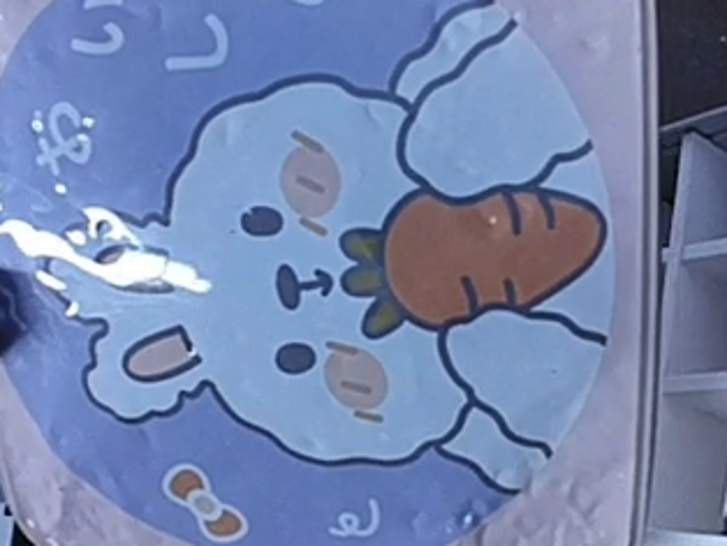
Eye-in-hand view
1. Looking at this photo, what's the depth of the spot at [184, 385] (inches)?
Depth: 7.2 inches.
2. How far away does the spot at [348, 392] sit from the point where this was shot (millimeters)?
Looks like 176 millimeters.
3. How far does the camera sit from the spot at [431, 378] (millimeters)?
The spot at [431, 378] sits about 172 millimeters away.
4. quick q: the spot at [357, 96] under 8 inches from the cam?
Yes
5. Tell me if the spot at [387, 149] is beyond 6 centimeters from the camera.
Yes
